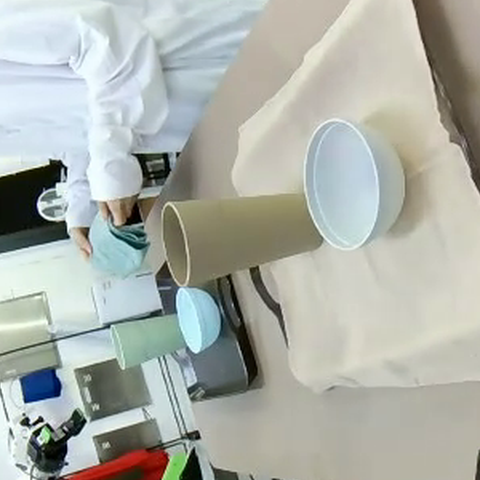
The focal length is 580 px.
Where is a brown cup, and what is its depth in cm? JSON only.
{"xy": [215, 239], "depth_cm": 54.9}
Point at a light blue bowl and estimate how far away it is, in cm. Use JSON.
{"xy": [197, 306], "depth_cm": 93.3}
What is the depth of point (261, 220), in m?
0.578
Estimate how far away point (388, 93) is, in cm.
47.8
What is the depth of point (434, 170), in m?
0.460
